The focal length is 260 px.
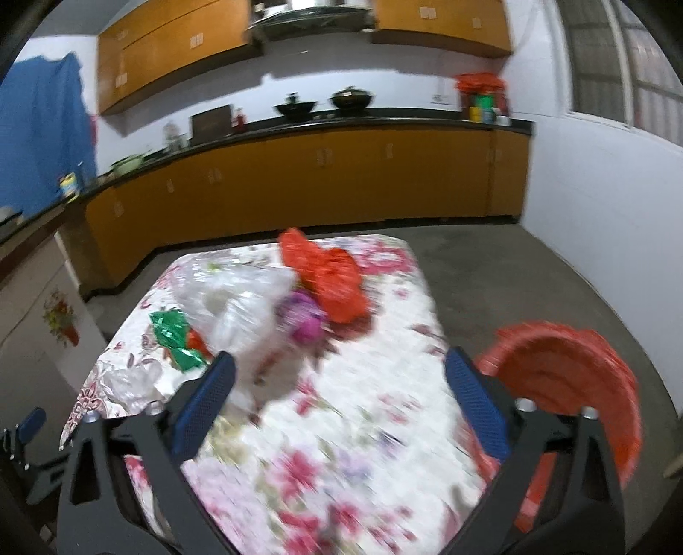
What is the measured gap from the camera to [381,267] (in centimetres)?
46.8

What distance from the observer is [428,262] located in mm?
1417

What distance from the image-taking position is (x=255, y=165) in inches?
61.06

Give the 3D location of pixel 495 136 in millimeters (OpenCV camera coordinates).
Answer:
(1078, -976, 1410)

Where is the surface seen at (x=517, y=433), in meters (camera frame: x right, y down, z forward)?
(0.054, 0.048, 0.056)

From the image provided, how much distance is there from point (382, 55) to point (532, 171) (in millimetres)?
1488

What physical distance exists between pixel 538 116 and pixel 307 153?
1.705m

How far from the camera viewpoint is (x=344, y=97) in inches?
57.02

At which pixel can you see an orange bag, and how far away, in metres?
(333, 284), 0.330 metres

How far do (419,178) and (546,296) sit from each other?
3.555 feet

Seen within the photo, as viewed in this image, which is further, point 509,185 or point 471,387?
point 509,185

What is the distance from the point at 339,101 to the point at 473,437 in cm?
188.2

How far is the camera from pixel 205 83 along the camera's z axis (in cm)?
158.9

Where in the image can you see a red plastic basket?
(568,384)

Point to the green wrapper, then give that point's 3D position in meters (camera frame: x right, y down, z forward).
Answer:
[173, 331], at (-0.221, 0.072, 0.292)

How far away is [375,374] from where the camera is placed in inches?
11.06

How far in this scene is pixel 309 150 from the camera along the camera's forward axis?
1512 mm

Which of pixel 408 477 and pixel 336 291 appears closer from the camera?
pixel 408 477

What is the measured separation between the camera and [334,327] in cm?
35.3

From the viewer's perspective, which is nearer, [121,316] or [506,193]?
[121,316]
